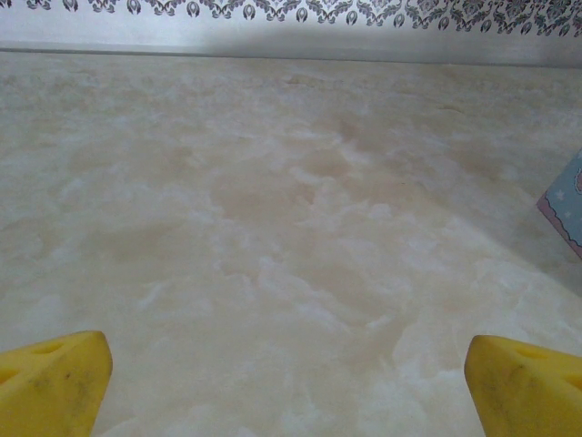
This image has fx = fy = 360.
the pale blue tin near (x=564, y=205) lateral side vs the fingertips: right
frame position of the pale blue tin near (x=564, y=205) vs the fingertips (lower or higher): higher
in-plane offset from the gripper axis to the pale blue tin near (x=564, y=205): right 19.1 centimetres / down 2.5 centimetres
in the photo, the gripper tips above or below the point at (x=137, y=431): above
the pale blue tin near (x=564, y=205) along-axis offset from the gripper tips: 15.6 centimetres
